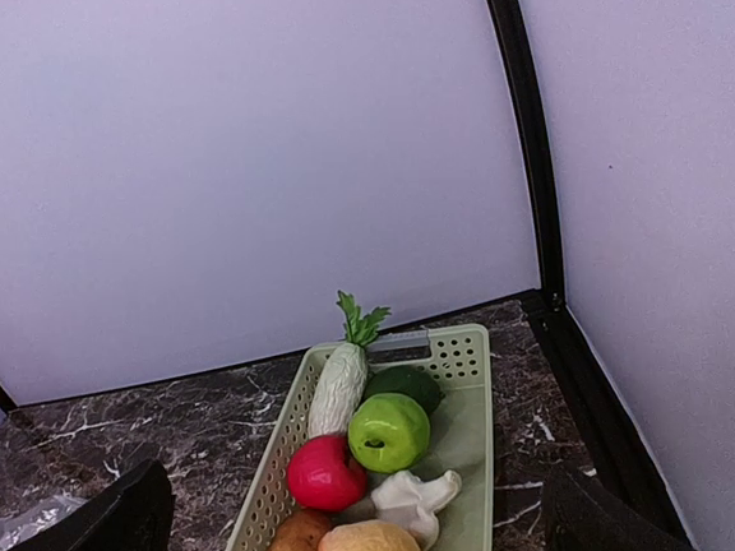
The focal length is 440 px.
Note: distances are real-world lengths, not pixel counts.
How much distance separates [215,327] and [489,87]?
531mm

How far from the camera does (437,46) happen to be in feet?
1.53

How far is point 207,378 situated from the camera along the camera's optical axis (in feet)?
2.17

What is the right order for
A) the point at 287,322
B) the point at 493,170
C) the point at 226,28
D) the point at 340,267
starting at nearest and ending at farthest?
the point at 226,28 → the point at 493,170 → the point at 340,267 → the point at 287,322

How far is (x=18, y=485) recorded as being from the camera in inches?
20.87

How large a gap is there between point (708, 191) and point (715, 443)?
0.19m

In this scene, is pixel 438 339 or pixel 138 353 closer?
pixel 438 339

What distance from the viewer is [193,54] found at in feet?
1.52

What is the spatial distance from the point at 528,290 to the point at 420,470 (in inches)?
13.34

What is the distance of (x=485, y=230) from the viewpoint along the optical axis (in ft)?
1.92

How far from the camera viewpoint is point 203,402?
0.61 m

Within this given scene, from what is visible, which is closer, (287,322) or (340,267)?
(340,267)

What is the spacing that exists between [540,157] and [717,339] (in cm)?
33.9

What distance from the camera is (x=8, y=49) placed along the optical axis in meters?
0.43

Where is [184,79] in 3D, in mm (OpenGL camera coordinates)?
(-230, 247, -479)

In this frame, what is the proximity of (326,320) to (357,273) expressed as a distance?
0.10 m

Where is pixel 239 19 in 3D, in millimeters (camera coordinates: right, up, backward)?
(-152, 306, -446)

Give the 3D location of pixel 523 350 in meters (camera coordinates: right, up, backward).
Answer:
(0.193, -0.092, -0.511)

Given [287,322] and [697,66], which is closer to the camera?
[697,66]

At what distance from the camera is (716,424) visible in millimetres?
242

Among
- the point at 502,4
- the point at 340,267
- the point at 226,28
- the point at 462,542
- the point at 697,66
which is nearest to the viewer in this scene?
the point at 697,66

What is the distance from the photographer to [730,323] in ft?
0.71

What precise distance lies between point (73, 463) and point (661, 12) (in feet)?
2.92
